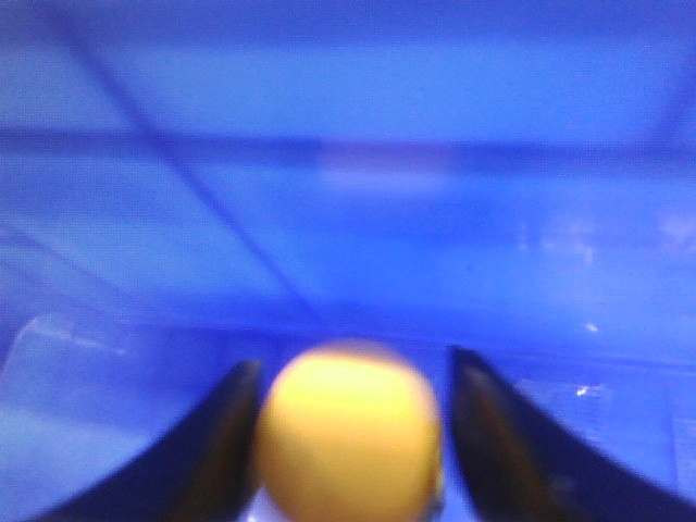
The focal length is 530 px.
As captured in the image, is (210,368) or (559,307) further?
(210,368)

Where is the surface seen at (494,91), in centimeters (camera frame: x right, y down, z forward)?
(1.8, -1.9, 6.4)

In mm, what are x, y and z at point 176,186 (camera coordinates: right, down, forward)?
(-31, -11, 99)

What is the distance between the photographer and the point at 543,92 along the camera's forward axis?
0.06 metres

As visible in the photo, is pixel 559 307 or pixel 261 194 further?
pixel 559 307

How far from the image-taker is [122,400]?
0.20 m

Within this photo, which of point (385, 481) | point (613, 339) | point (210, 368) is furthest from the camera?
point (210, 368)

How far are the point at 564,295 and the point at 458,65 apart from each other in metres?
0.08

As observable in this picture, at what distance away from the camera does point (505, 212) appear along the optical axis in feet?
0.30

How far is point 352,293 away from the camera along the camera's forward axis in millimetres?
144

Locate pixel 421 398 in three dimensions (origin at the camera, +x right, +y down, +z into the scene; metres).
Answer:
(0.014, 0.027, 0.098)

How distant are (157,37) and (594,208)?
68mm

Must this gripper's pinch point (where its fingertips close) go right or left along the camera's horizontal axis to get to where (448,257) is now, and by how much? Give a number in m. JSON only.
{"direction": "right", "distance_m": 0.019}

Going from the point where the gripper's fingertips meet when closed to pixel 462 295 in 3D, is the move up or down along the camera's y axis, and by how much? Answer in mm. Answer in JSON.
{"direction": "up", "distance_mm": 20}

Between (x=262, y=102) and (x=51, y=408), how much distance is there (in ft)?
0.60

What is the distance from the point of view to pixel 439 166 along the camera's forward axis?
0.263 ft

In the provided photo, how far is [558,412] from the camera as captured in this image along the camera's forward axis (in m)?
0.17

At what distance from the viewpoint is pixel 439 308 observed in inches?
5.79

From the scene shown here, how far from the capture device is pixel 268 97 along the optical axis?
0.07 m

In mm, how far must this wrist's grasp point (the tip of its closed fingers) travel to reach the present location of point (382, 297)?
34

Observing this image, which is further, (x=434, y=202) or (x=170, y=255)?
(x=170, y=255)

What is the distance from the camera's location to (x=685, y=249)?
0.10m

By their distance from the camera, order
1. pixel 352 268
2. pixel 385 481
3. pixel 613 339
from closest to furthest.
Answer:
pixel 385 481 → pixel 352 268 → pixel 613 339

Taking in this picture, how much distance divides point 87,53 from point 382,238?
0.06 meters

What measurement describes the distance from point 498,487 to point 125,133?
77 mm

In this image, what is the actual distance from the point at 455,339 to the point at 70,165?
126 mm

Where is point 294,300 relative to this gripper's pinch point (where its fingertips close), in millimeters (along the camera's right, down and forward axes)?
(-18, -16, 42)
